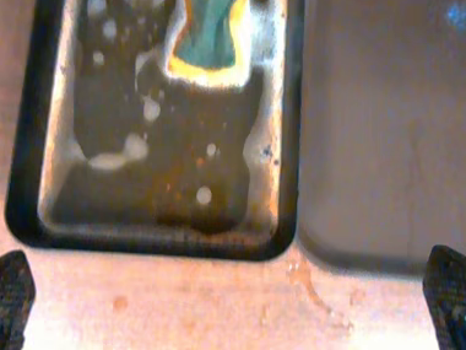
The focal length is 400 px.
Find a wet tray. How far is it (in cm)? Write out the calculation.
Location: (155, 171)
Endpoints: (27, 72), (294, 89)
Apparent size = sqrt((294 - 27)^2 + (89 - 72)^2) = 268 px
Real size ≈ 19.3 cm
Depth = focal length * real size / apparent size = 400 * 19.3 / 268 = 28.8 cm
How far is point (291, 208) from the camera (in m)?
0.29
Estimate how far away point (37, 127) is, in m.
0.28
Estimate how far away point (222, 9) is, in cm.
29.0
